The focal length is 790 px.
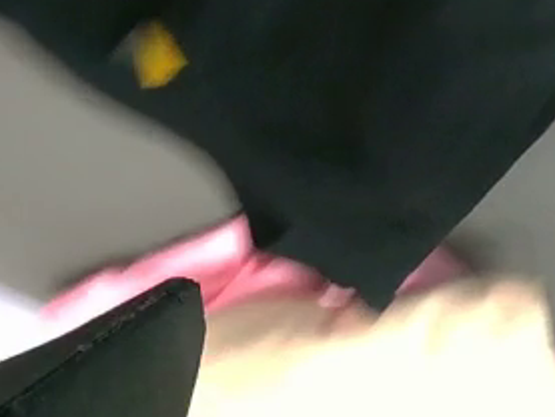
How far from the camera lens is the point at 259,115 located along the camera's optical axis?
0.798 feet

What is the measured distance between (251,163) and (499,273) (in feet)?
0.436

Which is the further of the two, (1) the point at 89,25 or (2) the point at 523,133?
(1) the point at 89,25

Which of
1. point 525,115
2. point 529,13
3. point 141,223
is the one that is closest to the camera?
point 529,13

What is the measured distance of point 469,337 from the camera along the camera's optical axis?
0.284 metres

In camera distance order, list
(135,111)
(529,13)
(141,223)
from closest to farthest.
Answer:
1. (529,13)
2. (135,111)
3. (141,223)

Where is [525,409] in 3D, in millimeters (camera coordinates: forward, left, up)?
(297, -97, -79)

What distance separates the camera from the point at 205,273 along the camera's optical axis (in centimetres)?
35.0

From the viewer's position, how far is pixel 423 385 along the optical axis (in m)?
0.296

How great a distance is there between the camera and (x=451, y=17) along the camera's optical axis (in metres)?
0.206

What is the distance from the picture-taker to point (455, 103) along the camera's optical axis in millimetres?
220

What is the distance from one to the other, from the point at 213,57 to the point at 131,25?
0.030m

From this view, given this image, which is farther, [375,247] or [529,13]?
[375,247]

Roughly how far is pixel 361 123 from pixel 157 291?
0.114 meters

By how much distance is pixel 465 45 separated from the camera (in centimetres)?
20.9

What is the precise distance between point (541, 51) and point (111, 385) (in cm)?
13.8

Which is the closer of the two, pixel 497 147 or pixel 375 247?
pixel 497 147

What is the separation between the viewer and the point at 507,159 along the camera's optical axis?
0.228 metres

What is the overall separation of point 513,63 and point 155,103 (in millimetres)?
120

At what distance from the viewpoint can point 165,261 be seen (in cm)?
35.3

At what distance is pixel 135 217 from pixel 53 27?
111mm

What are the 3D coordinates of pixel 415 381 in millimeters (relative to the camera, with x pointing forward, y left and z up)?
(296, -53, -66)

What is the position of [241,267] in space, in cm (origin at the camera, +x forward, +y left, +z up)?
(34.1, 1.4, -2.5)
